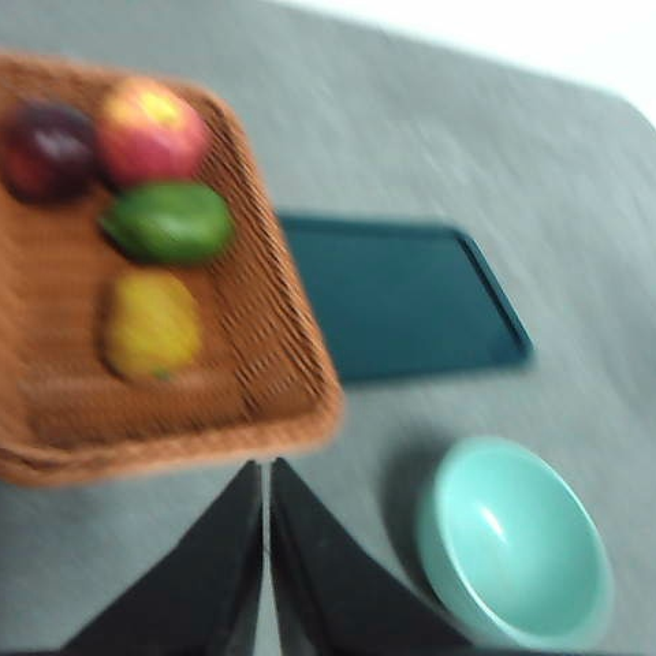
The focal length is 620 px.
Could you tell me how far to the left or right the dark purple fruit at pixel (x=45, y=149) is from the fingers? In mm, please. Left 131 mm
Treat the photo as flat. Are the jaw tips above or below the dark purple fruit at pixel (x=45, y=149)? Below
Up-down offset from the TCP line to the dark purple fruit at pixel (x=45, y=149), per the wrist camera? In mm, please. Up 41 mm
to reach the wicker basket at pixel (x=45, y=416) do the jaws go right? No
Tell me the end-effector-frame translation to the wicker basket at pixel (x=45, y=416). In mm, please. Left 120 mm, down 90 mm, forward 192 mm
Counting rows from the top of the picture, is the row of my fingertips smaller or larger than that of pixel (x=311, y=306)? Larger
